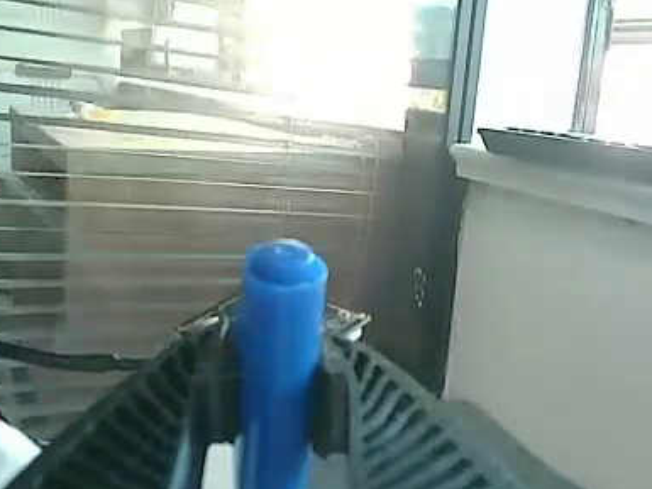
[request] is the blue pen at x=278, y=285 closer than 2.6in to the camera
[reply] nope
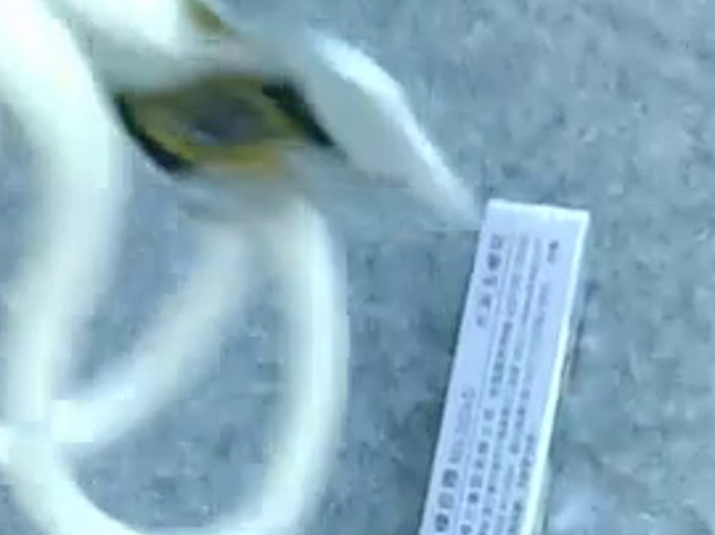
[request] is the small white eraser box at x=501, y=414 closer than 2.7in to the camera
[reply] nope
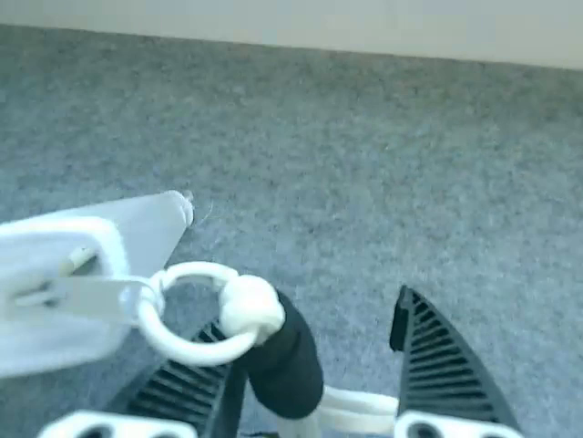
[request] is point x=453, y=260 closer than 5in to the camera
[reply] nope
